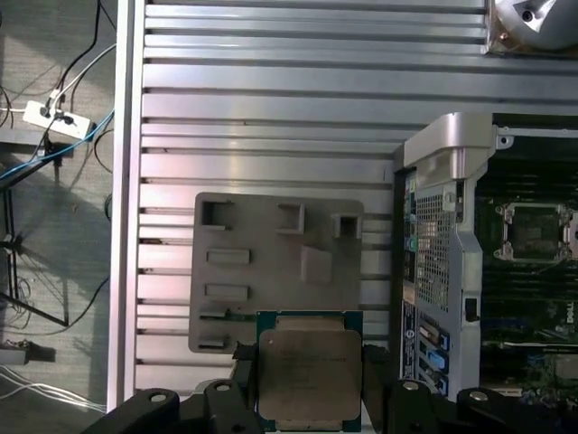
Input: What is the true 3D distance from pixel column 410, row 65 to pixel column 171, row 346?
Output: 0.489 metres
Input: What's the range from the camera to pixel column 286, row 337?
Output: 0.148 metres
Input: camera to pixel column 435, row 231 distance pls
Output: 0.359 metres
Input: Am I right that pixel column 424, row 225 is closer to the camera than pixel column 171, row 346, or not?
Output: Yes
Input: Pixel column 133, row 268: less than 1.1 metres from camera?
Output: Yes
